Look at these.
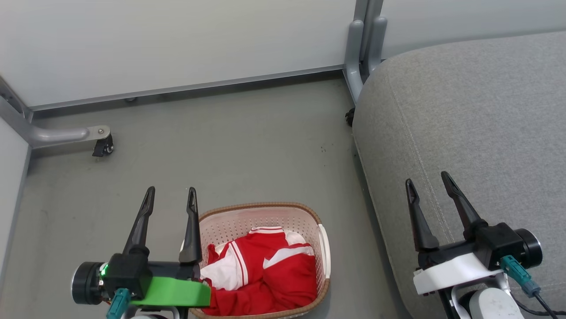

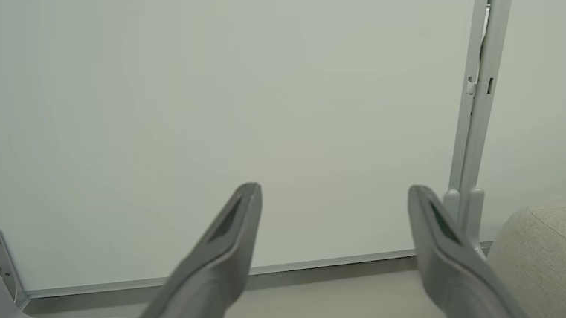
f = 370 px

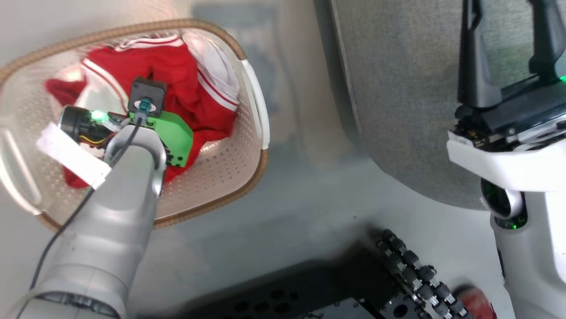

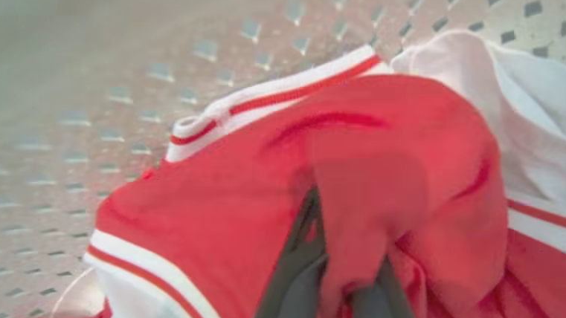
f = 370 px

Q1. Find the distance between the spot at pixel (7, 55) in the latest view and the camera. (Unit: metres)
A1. 0.151m

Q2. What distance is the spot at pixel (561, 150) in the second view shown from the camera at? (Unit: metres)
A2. 0.810m

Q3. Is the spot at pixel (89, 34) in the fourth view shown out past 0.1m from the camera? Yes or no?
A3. Yes

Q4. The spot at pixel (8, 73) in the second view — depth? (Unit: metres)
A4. 0.653m

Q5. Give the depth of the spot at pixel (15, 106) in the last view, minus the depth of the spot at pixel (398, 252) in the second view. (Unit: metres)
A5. -0.705m

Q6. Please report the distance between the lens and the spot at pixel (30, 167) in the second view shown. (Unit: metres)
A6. 0.711m

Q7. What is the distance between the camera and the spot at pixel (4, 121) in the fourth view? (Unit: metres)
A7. 0.156m

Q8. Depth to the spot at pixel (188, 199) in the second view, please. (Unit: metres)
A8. 0.764m

